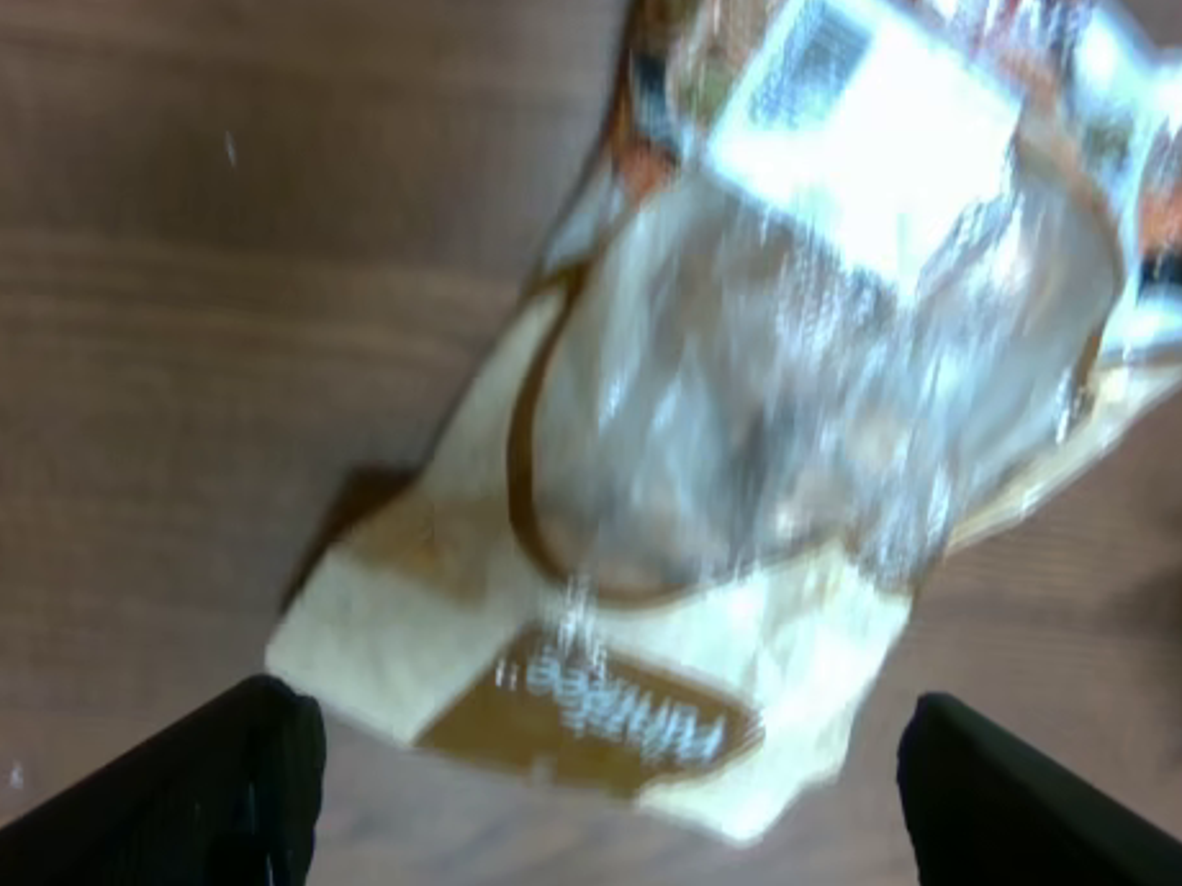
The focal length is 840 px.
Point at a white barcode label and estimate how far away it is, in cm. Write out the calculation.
Location: (864, 132)
Edges: (756, 54), (975, 202)
Span in pixels = sqrt((975 - 756)^2 + (202 - 54)^2) = 264 px
Physical span ≈ 5.1 cm
Depth = focal length * physical span / span in pixels = 840 * 5.1 / 264 = 16.2 cm
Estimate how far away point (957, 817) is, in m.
0.083
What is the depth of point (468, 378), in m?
0.199
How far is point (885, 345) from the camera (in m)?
0.171
